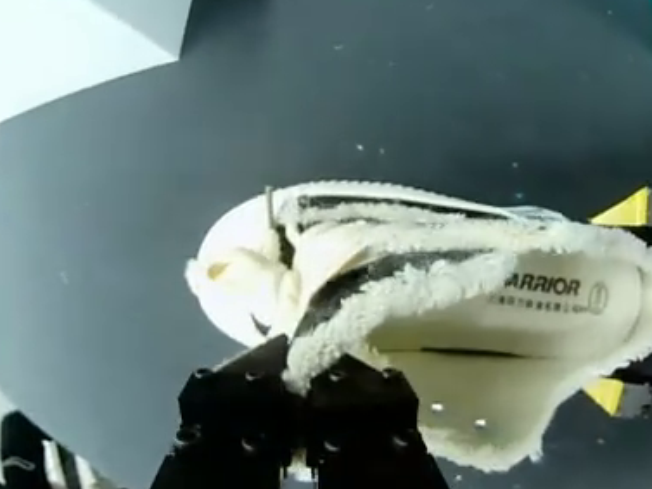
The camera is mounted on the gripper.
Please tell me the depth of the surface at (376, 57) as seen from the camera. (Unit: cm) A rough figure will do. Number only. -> 21
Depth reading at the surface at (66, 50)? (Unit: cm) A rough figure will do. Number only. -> 21
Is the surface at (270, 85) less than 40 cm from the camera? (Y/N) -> Y
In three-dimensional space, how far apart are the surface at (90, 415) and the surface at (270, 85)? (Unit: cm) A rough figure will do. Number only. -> 34
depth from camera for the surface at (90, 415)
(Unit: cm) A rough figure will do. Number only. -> 28
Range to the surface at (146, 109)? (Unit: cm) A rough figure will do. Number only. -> 26
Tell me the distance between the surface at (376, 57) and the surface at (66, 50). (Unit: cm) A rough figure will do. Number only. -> 24
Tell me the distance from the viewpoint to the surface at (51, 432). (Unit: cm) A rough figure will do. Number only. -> 30
